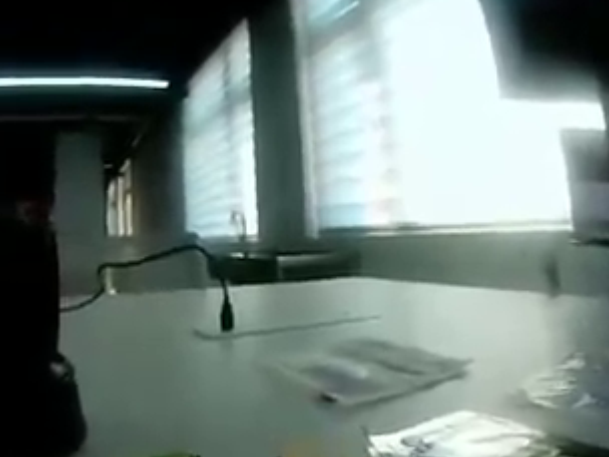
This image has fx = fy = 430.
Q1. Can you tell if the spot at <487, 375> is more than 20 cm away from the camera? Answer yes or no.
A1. Yes.

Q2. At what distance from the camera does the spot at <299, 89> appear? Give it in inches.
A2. 99.3 in.

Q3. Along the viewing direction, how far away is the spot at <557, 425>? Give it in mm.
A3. 229 mm.

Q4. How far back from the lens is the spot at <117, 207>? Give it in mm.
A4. 4988 mm.

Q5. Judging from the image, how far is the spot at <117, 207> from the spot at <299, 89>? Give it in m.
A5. 3.442 m.

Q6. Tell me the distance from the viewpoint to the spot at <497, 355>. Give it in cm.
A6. 42.0 cm.

